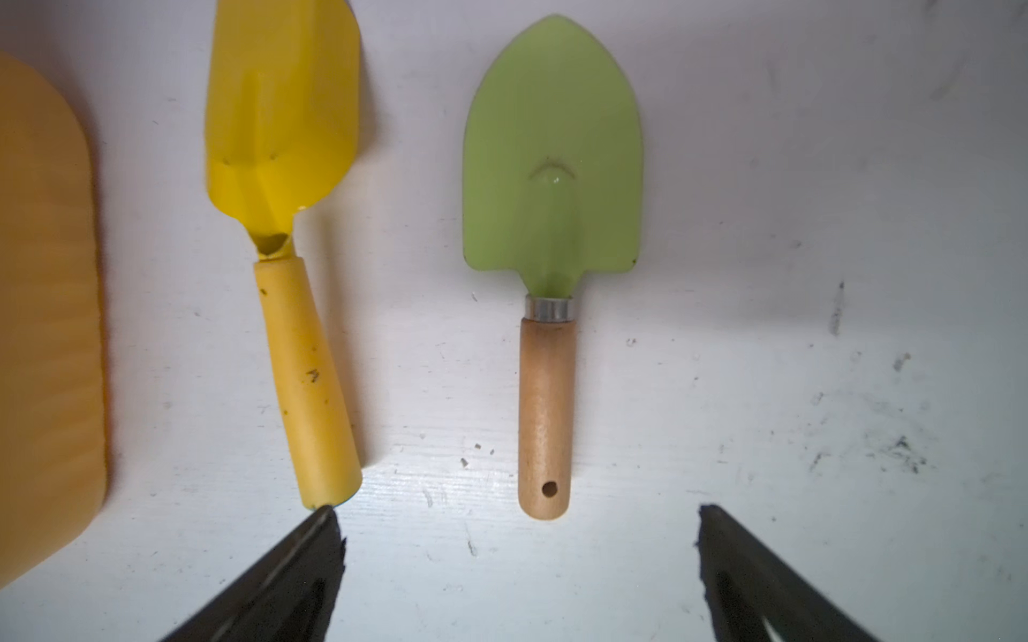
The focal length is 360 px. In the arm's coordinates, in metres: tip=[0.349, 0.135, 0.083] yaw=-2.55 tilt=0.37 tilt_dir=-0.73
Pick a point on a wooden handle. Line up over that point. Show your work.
Wooden handle: at (547, 407)
Going straight down, the gripper lands at: (527, 440)
Gap right in the picture ≈ 0.008 m
Gap up in the picture ≈ 0.012 m
Picture right, in the arm's axes = (cos(yaw), sin(yaw)) = (cos(-2.55), sin(-2.55)) = (-0.830, -0.558)
Picture up, in the arm's axes = (-sin(yaw), cos(yaw)) = (0.558, -0.830)
Move = gap right × picture right + gap up × picture up = 0.008 × (-0.830, -0.558) + 0.012 × (0.558, -0.830) = (0.000, -0.014) m
New position = tip + move = (0.349, 0.135) + (0.000, -0.014) = (0.349, 0.121) m
Distance to move = √(0.000² + (-0.014)²) = 0.014 m
Lined up before the move (within 0.02 m)? 0.014 < 0.02, so yes
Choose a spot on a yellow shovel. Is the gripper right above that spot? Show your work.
Yellow shovel: at (283, 111)
Going straight down, the gripper lands at: (527, 440)
Gap right in the picture ≈ -0.087 m
Gap up in the picture ≈ 0.114 m
Picture right, in the arm's axes = (cos(yaw), sin(yaw)) = (cos(-2.55), sin(-2.55)) = (-0.830, -0.558)
Picture up, in the arm's axes = (-sin(yaw), cos(yaw)) = (0.558, -0.830)
Move = gap right × picture right + gap up × picture up = -0.087 × (-0.830, -0.558) + 0.114 × (0.558, -0.830) = (0.136, -0.046) m
New position = tip + move = (0.349, 0.135) + (0.136, -0.046) = (0.485, 0.089) m
Distance to move = √(0.136² + (-0.046)²) = 0.144 m
Lined up (within 0.02 m)? 0.144 ≥ 0.02, so no
